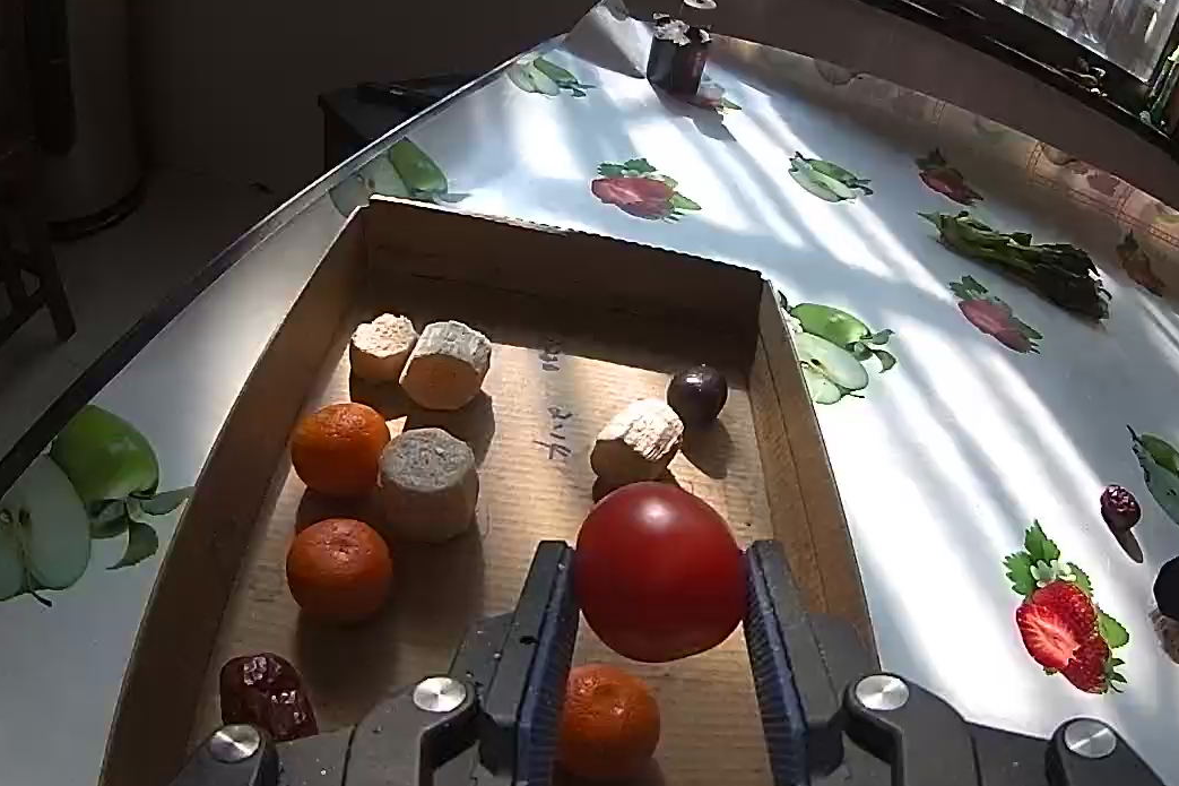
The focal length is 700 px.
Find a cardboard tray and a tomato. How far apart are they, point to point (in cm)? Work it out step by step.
Cardboard tray: at (592, 319), depth ~ 33.4 cm
Tomato: at (655, 575), depth ~ 10.5 cm
Gap in the image plane ~ 6.7 cm
Depth gap = 33.4 - 10.5 = 22.9 cm
Straight-line distance = sqrt(gap in the image plane**2 + depth gap**2) = sqrt(6.7**2 + 22.9**2) = 23.9 cm
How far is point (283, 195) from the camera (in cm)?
165.0
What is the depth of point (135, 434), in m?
0.205
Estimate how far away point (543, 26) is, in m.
1.287
